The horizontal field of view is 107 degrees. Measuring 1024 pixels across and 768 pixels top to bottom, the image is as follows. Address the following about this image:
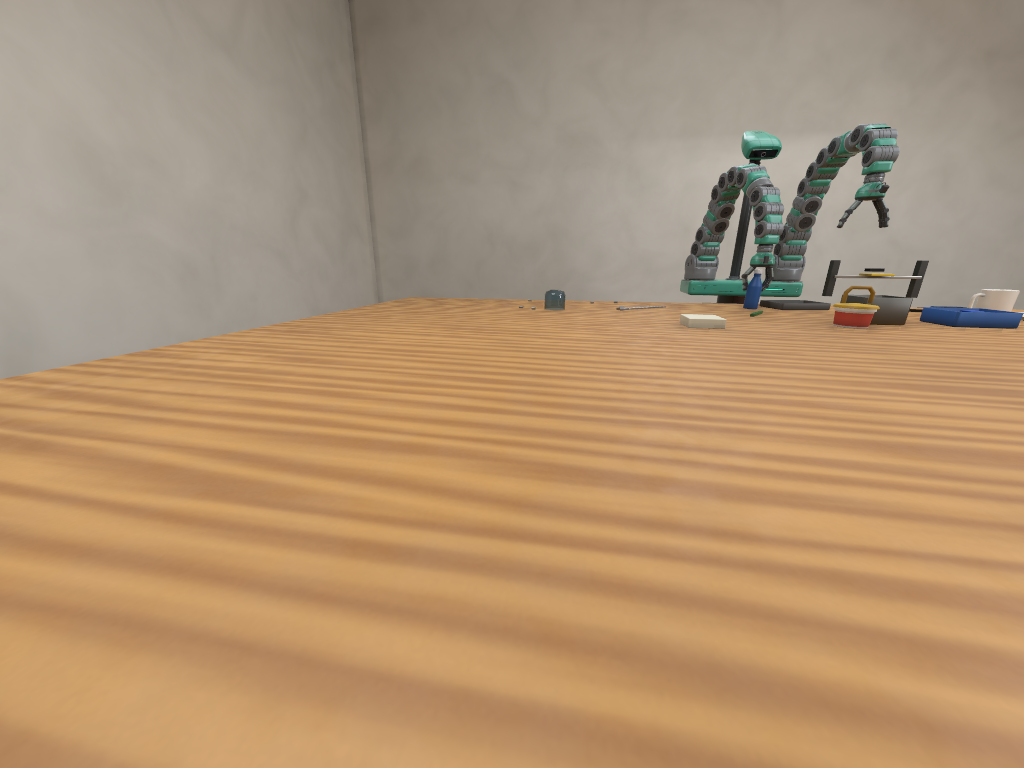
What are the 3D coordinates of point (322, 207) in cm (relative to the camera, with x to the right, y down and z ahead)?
(-147.6, -137.5, 295.1)

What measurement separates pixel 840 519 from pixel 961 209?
14.110ft

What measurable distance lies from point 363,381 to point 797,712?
2.056 ft

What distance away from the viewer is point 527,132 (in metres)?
3.192

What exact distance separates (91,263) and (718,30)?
407.2 cm

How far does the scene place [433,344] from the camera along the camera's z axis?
3.075 feet

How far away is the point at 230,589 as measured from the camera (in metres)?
0.235

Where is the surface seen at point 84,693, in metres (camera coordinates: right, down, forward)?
(-0.201, 0.145, 0.178)

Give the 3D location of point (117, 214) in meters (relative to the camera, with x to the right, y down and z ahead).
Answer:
(-1.719, -0.738, 1.650)

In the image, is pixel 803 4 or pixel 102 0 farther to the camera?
pixel 803 4

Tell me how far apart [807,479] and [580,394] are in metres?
0.296

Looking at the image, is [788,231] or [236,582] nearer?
[236,582]

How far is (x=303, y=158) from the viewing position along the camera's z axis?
8.934 ft

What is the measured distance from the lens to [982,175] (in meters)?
2.789

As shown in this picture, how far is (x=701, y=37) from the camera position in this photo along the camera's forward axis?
9.250 ft

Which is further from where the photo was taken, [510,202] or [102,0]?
[510,202]

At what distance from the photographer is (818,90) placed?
2.799m

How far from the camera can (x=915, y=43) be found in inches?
103.87

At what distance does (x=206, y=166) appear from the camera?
2.027 metres

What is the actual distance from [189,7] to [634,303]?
2680 mm

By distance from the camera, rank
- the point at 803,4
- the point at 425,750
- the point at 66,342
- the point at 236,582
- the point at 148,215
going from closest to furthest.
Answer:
the point at 425,750
the point at 236,582
the point at 66,342
the point at 148,215
the point at 803,4

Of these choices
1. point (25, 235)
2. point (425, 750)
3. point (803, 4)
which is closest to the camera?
point (425, 750)

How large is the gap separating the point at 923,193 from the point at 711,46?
1957 millimetres
